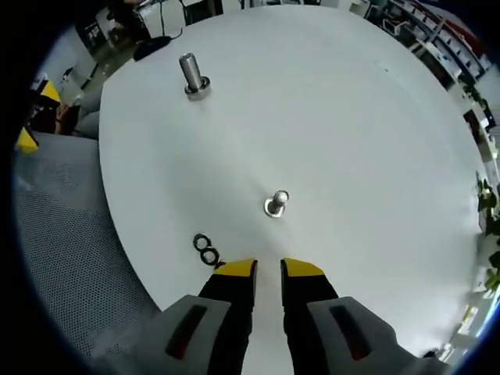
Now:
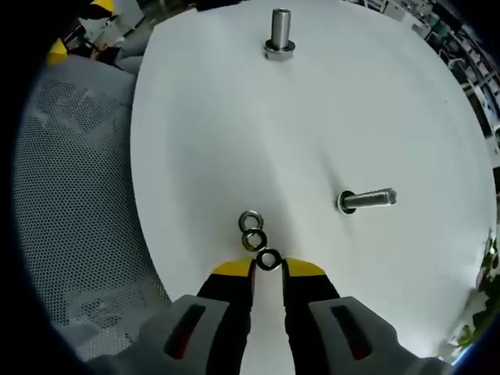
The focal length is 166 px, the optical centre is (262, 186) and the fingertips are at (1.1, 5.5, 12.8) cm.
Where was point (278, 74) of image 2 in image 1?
[201, 111]
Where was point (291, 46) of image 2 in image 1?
[205, 83]
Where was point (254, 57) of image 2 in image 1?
[179, 101]
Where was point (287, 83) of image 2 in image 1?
[208, 118]
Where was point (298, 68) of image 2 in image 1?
[217, 100]
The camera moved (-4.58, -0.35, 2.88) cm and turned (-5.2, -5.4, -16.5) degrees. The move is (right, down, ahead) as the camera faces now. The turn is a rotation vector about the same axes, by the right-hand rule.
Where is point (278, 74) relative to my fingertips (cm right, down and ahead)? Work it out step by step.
In image 1: (201, 111)
Lens distortion: too large to triangulate
Depth by eye ≈ 14.7 cm
Right of the camera ≈ 1.7 cm
Down from the camera ≈ -11.9 cm
From the fingertips = (right, down, depth) − fingertips = (1.7, -11.9, 14.7) − (1.1, 5.5, 12.8) = (0.6, -17.4, 1.9) cm
Would closing now pinch that exact spot? no
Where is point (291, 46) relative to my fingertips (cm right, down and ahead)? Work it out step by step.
In image 1: (205, 83)
Lens distortion: too large to triangulate
Depth by eye ≈ 13.5 cm
Right of the camera ≈ 3.2 cm
Down from the camera ≈ -15.8 cm
From the fingertips = (right, down, depth) − fingertips = (3.2, -15.8, 13.5) − (1.1, 5.5, 12.8) = (2.1, -21.3, 0.7) cm
Would closing now pinch that exact spot? no
